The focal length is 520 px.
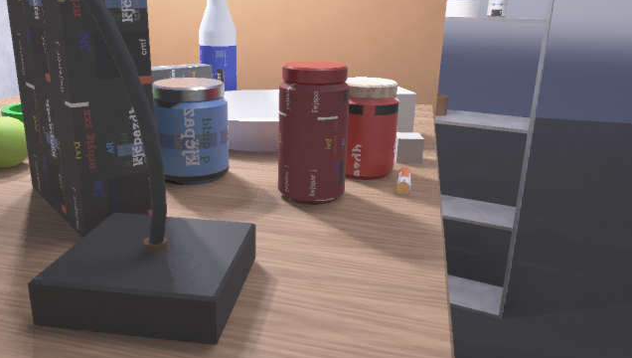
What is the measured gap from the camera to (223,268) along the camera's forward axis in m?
0.309

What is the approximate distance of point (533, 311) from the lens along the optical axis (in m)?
1.793

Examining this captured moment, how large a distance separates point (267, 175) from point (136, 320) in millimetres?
300

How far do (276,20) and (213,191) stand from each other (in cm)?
71.8

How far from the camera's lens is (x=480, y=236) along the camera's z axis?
7.722ft

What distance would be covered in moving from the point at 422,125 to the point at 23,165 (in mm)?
569

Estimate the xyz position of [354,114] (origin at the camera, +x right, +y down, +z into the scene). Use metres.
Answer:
(0.040, -0.067, 0.543)

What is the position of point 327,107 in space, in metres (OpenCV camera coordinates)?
(0.010, -0.063, 0.460)

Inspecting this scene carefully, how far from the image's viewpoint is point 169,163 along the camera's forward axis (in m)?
0.522

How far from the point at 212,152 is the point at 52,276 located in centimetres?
25.5

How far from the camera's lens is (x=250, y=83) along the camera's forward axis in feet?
3.914

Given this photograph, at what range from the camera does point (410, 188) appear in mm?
548

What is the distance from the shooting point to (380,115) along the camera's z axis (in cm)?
54.2

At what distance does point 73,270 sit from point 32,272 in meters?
0.079

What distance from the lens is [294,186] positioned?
0.486 m

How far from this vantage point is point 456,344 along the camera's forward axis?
1.602 meters

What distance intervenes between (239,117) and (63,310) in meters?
0.563

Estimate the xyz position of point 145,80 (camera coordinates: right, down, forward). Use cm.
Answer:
(-13.4, -7.8, 39.8)
